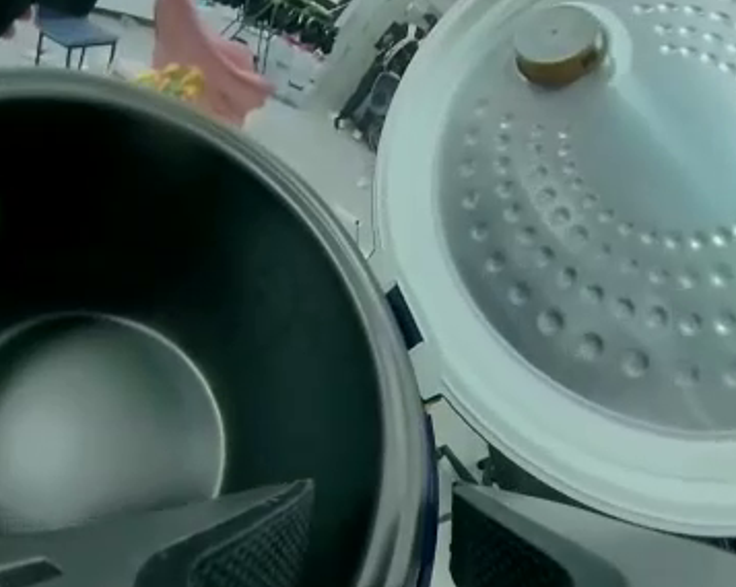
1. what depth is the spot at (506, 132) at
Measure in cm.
I'd estimate 12.8 cm.
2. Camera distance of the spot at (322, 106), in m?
Depth: 3.571 m.
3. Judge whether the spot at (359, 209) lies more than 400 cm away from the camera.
no
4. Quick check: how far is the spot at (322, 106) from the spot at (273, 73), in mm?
approx 904 mm
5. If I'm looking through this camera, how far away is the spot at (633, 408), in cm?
It's roughly 7.9 cm from the lens.
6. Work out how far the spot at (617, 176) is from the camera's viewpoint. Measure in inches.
Approximately 3.7 in.
